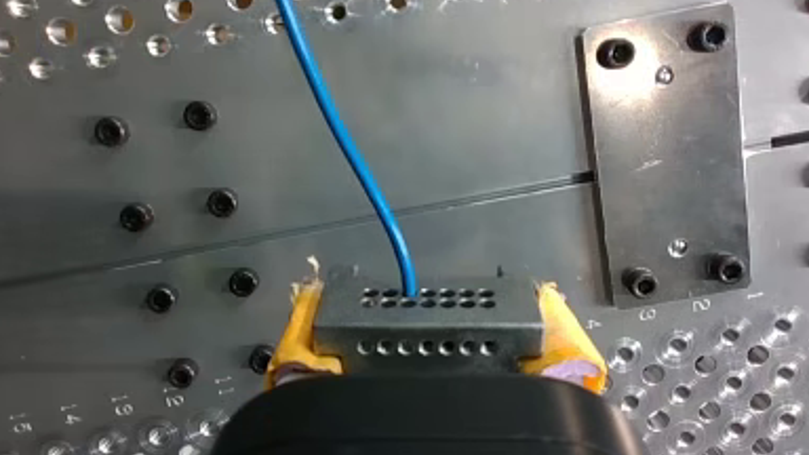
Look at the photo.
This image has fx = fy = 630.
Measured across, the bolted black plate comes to 5.1 cm.
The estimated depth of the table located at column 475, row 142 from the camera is 22.0 cm.
